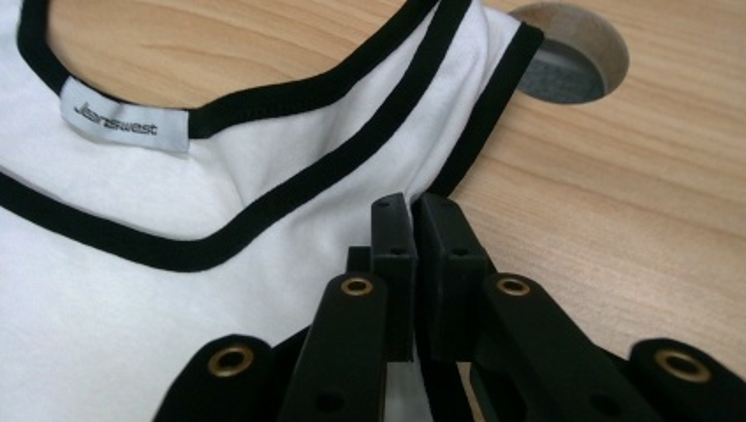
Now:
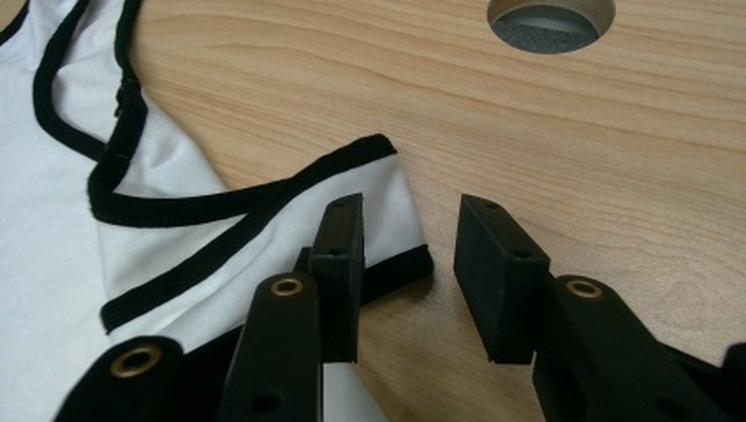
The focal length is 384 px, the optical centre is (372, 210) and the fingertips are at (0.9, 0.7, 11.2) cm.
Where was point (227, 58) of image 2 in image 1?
[170, 65]
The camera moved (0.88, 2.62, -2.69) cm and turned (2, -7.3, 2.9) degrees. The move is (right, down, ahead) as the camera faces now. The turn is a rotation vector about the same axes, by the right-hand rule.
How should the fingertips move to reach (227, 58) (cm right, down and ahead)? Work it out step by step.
In image 1: (170, 65)
Lens distortion: small
Without the rotation = (170, 65) rotated by (-2, 7.3, -2.9) degrees = (225, 96)
Shift in y = 96 − 58 = 38 px
Pixels from centre = 96 − 210 = -114 px
Depth = (focal length × move down − pixels from centre × move ahead) ÷ shift = (384 × 2.62 − (-114) × (-2.69)) ÷ 38 = (1006.08 − 306.66) ÷ 38 = 699.42 ÷ 38 = 18.4 cm
Right of the camera = (x − centre x) × depth ÷ focal length = (227 − 372) × 18.4 ÷ 384 = -6.9 cm
Down from the camera = (y − centre y) × depth ÷ focal length = (58 − 210) × 18.4 ÷ 384 = -7.3 cm
Offset = (right, down, depth) − fingertips = (-6.9, -7.3, 18.4) − (0.9, 0.7, 11.2) = (-7.8, -8.0, 7.2) cm
Between the fingers? no
